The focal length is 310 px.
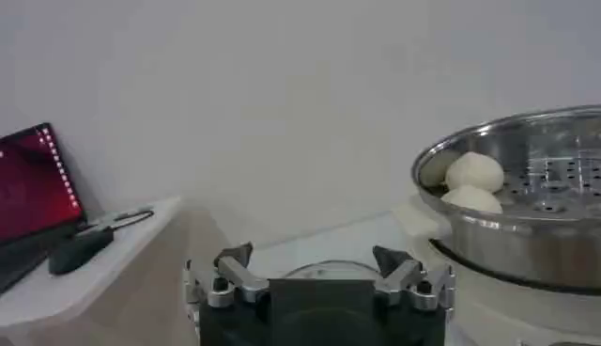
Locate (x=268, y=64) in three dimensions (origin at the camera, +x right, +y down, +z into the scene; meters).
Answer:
(-0.066, -0.236, 0.670)

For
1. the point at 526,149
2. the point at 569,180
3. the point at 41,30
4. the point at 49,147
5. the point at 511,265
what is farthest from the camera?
the point at 49,147

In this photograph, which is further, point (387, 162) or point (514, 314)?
point (387, 162)

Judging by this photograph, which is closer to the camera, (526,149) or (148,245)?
(526,149)

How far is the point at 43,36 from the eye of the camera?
2.244ft

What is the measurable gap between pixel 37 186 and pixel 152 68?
0.419 m

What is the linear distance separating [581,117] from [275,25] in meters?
0.539

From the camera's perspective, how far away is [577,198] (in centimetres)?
36.9

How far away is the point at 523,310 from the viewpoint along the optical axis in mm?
309

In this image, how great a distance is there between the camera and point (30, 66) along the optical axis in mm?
706

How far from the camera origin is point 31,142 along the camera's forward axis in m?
0.743

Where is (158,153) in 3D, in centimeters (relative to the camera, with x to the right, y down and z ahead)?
(-34.2, -4.8, 75.3)

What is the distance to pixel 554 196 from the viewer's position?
0.387 meters

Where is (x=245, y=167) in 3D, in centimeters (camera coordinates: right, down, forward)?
(-12.8, -1.4, 75.1)

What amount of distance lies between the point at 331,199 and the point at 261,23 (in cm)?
42.6

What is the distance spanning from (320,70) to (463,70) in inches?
11.59

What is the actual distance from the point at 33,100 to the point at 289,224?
2.231ft

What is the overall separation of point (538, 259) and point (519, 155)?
26.6 cm

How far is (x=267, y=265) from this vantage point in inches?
28.84

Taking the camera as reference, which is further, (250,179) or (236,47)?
(250,179)

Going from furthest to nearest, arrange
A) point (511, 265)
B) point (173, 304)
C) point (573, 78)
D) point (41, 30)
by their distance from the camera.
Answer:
1. point (173, 304)
2. point (41, 30)
3. point (573, 78)
4. point (511, 265)

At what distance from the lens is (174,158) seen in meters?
0.754

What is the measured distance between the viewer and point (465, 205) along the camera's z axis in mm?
361
